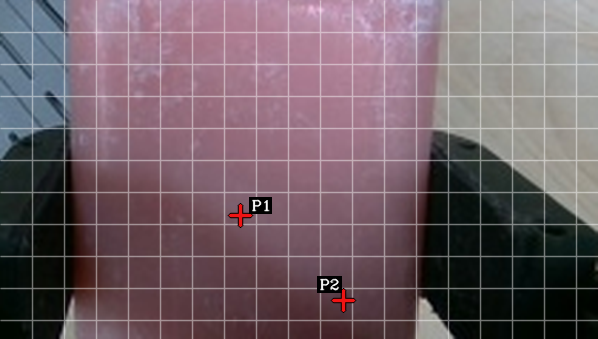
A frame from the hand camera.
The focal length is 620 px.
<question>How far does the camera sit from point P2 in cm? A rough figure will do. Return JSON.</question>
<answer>{"estimate_cm": 9}</answer>
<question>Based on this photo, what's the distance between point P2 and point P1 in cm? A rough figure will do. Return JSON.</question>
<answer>{"estimate_cm": 2}</answer>
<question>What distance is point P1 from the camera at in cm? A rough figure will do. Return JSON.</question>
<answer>{"estimate_cm": 8}</answer>
